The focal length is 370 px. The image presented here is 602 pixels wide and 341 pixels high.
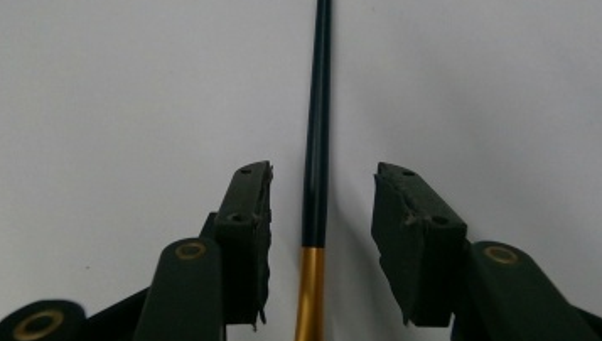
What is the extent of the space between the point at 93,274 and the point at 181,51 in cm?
9.1

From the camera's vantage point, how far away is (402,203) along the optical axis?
0.081 meters

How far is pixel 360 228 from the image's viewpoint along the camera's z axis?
0.403ft

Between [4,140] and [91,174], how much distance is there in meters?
0.046

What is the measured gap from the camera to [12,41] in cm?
15.8

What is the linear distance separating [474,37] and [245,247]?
0.115m

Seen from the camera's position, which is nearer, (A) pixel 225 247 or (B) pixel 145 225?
(A) pixel 225 247

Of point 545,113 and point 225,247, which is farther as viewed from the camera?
point 545,113

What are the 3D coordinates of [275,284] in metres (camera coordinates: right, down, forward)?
(-0.008, 0.038, 0.122)

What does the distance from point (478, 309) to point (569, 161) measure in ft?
0.276

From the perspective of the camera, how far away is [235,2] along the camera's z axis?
0.484 ft

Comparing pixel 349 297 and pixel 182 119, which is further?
pixel 182 119

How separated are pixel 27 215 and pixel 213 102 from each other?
0.085 metres

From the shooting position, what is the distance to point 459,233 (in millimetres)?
70

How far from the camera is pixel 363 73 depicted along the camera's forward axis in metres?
0.135

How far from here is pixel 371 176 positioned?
12.6 cm

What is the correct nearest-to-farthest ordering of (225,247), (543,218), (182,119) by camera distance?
1. (225,247)
2. (543,218)
3. (182,119)

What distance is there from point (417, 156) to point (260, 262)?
73 mm

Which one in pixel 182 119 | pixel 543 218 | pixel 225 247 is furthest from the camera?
pixel 182 119

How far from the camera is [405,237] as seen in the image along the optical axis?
78 mm

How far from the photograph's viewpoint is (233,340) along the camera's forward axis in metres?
0.118

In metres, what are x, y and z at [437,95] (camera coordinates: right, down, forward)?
(0.048, -0.026, 0.130)

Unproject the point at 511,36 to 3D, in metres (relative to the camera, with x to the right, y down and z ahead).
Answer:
(0.075, -0.048, 0.131)
